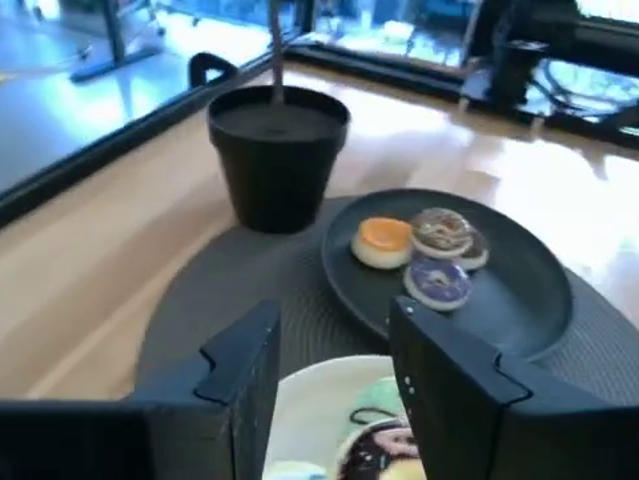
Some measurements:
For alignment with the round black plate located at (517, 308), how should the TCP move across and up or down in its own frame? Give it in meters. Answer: Right 0.160 meters; down 0.106 meters
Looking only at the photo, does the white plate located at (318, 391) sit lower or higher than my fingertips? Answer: Lower
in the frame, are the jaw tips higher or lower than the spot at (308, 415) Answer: Higher
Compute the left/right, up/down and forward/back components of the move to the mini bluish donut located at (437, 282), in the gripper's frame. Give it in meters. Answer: Right 0.095 meters; down 0.083 meters; forward 0.201 meters
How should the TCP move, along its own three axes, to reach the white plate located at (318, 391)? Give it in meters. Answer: Right 0.002 meters; down 0.112 meters; forward 0.112 meters
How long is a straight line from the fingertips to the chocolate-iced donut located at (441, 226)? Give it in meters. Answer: 0.258 meters
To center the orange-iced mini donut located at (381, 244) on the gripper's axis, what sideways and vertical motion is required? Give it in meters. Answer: Right 0.056 meters; down 0.064 meters
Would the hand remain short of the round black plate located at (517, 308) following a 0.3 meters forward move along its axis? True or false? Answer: False
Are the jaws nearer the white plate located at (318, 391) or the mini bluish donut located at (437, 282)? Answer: The white plate
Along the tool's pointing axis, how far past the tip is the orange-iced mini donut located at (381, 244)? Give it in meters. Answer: 0.231 meters
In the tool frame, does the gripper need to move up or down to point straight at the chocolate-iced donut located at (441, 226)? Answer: Down
